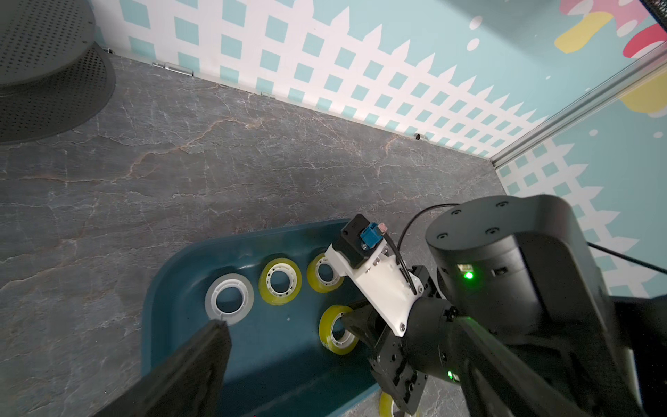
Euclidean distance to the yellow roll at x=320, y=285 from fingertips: 0.203 m.
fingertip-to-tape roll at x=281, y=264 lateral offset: 0.065 m to the left.
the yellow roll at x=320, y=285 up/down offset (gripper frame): 0.131 m down.
